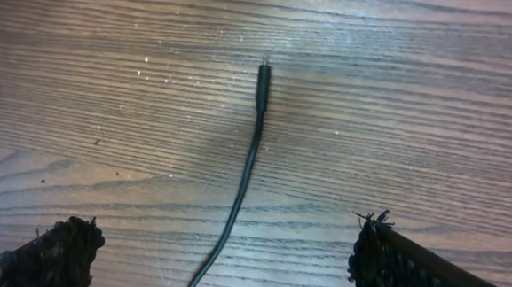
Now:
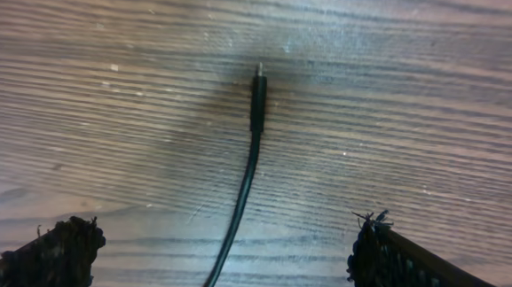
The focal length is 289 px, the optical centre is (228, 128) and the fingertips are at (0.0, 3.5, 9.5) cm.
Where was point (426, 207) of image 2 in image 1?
[408, 181]
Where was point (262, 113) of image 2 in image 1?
[266, 97]
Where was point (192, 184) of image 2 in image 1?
[206, 157]
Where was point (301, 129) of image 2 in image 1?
[299, 111]
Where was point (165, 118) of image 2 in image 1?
[186, 101]
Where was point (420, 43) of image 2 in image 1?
[401, 38]
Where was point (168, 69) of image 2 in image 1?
[189, 60]
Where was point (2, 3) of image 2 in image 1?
[59, 8]
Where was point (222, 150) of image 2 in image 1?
[232, 128]
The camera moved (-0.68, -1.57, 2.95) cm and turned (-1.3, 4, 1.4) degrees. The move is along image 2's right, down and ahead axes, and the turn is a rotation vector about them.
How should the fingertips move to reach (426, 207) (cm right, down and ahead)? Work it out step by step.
Same point in image 1: (408, 181)
Lens distortion: small
With the camera's turn undone = (408, 181) rotated by (1.3, -4, -1.4) degrees = (382, 168)
Parallax in x = 382 − 426 = -44 px
Pixels from centre = 382 − 228 = 154 px
Depth = (focal length × move right − pixels from centre × move ahead) / parallax = (289 × (-0.68) − 154 × 2.95) / (-44) = (-196.52 − 454.3) / (-44) = -650.82 / (-44) = 14.8 cm
Right of the camera = (x − centre x) × depth / focal length = (426 − 228) × 14.8 / 289 = 10.1 cm
Down from the camera = (y − centre y) × depth / focal length = (207 − 128) × 14.8 / 289 = 4.0 cm
From the fingertips = (right, down, depth) − fingertips = (10.1, 4.0, 14.8) − (0.0, 3.5, 9.5) = (10.1, 0.5, 5.3) cm
Between the fingers? no
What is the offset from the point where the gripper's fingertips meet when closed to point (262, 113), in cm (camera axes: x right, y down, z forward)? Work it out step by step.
Same point in image 1: (266, 97)
Lens distortion: small
With the camera's turn undone = (266, 97) rotated by (1.3, -4, -1.4) degrees = (245, 90)
Parallax in y = 90 − 113 = -23 px
Pixels from centre = 90 − 128 = -38 px
Depth = (focal length × move down − pixels from centre × move ahead) / parallax = (289 × (-1.57) − (-38) × 2.95) / (-23) = (-453.73 − (-112.1)) / (-23) = -341.63 / (-23) = 14.9 cm
Right of the camera = (x − centre x) × depth / focal length = (262 − 228) × 14.9 / 289 = 1.8 cm
Down from the camera = (y − centre y) × depth / focal length = (113 − 128) × 14.9 / 289 = -0.8 cm
From the fingertips = (right, down, depth) − fingertips = (1.8, -0.8, 14.9) − (0.0, 3.5, 9.5) = (1.8, -4.3, 5.4) cm
Between the fingers? no
